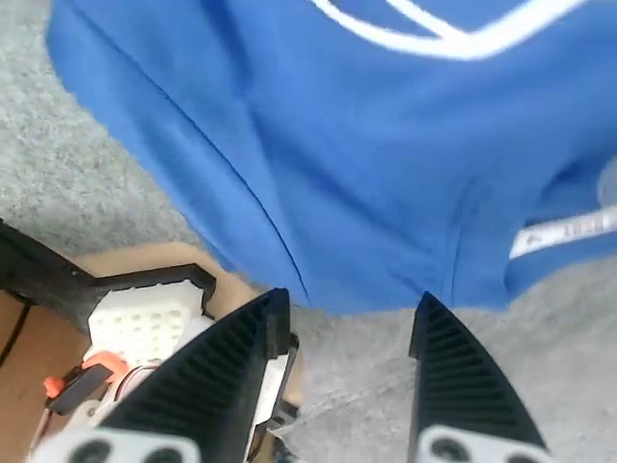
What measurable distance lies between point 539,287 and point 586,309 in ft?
0.07

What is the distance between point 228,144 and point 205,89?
2.1 cm

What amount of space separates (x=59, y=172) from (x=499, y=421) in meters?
0.18

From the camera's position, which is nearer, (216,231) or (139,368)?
(216,231)

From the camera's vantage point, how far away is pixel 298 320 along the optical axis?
0.690 feet

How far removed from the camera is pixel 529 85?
134mm

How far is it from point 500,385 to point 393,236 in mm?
89

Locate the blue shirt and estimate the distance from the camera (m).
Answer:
(337, 174), 0.162 m

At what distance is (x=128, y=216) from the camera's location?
0.19m

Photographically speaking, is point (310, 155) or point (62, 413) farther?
point (62, 413)

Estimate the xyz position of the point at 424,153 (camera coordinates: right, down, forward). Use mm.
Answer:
(37, -27, 152)

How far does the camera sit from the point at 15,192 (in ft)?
0.62

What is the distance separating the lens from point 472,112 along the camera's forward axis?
14.2 cm

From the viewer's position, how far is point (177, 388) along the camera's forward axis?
9.0cm

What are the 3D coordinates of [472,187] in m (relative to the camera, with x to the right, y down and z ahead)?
(0.056, -0.016, 0.157)

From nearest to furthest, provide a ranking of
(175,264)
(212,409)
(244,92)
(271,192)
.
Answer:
(212,409)
(244,92)
(271,192)
(175,264)

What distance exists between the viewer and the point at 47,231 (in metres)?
0.20

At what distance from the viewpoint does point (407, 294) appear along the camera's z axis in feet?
0.63
